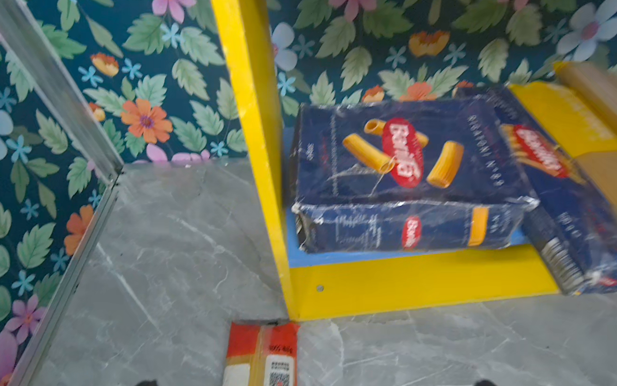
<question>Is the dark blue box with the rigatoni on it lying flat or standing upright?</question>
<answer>It is lying flat.</answer>
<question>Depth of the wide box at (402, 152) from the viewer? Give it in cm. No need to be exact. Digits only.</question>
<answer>29</answer>
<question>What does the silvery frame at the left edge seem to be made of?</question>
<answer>Metal, probably aluminium</answer>
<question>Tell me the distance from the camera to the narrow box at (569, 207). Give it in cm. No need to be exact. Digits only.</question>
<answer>27</answer>
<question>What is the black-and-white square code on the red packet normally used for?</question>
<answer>Scanning to get information</answer>
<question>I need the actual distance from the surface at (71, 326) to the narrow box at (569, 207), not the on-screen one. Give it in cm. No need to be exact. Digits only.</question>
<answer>60</answer>
